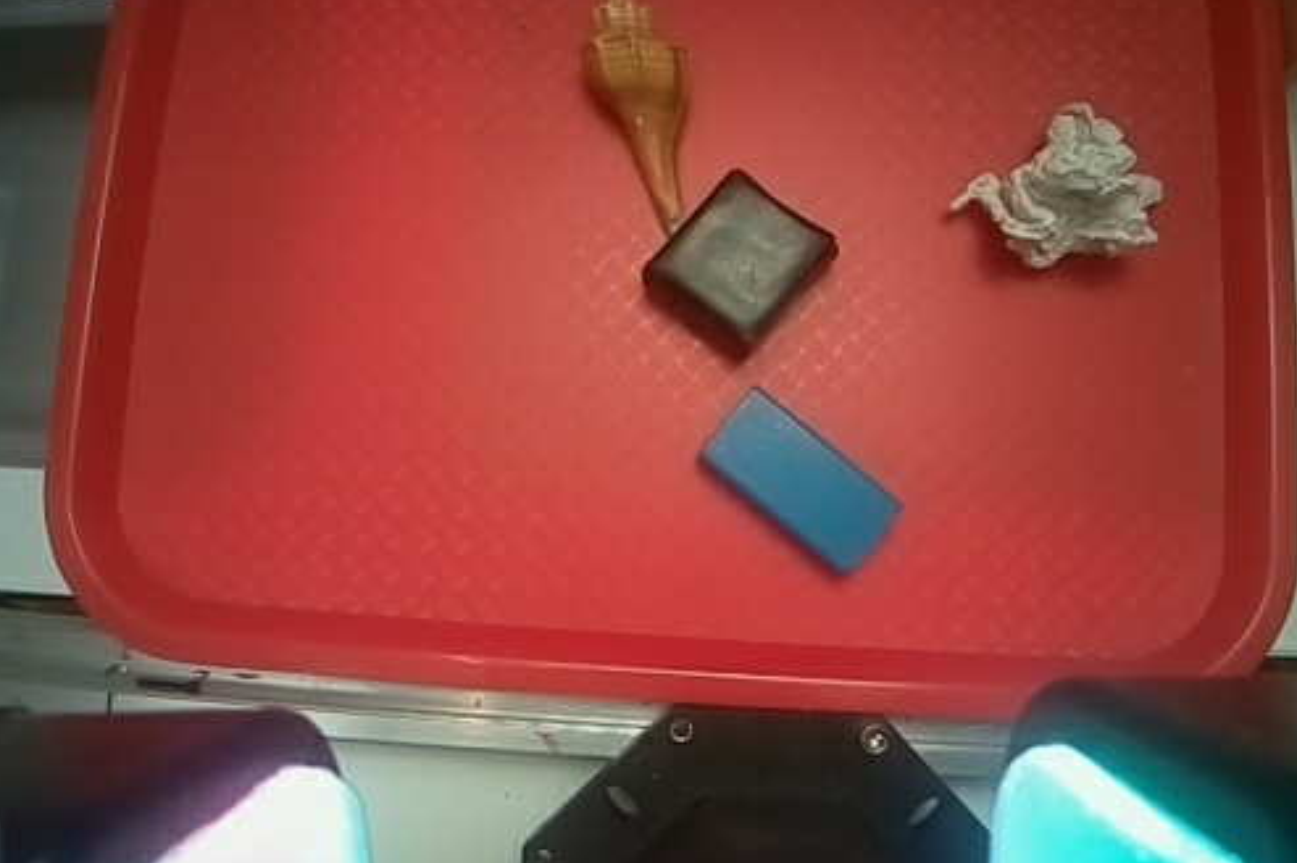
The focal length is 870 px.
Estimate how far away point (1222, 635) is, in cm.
27.9
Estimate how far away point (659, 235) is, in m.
0.303
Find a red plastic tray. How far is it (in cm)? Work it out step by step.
Location: (380, 482)
Edge pixels: (80, 223), (1290, 300)
Apparent span = sqrt((1290 - 80)**2 + (300 - 223)**2) = 1212 px
True span ~ 41.7 cm
Distance from the camera = focal length * true span / apparent span = 870 * 41.7 / 1212 = 29.9 cm
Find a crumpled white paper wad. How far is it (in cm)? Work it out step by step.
Location: (1066, 190)
Edge pixels: (1012, 252), (1135, 153)
Apparent span = sqrt((1135 - 1012)**2 + (252 - 153)**2) = 158 px
True span ~ 5.2 cm
Distance from the camera = focal length * true span / apparent span = 870 * 5.2 / 158 = 28.6 cm
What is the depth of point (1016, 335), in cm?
29.8
